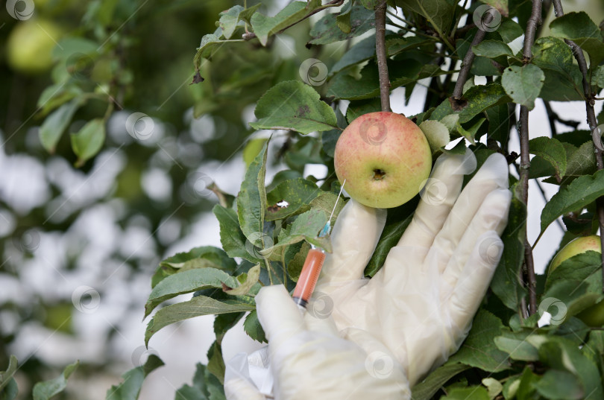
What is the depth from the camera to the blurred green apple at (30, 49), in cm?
223.8
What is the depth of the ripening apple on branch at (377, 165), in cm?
134.1
